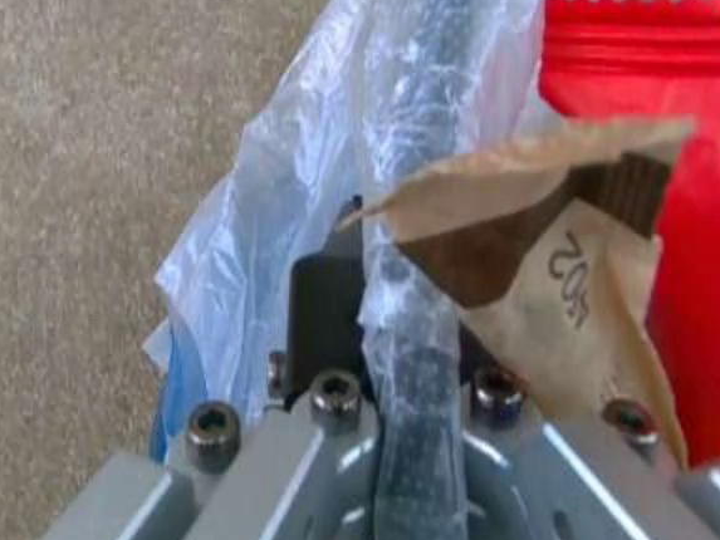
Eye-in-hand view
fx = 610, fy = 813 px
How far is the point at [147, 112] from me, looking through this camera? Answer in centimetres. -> Around 37 centimetres.
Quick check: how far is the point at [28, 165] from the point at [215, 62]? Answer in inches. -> The distance is about 5 inches.
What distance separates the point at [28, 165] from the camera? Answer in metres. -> 0.35 metres from the camera.
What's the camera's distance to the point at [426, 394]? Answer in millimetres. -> It's 102 millimetres away.
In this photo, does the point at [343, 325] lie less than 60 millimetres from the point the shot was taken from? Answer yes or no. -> no
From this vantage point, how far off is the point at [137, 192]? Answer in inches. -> 14 inches or so.
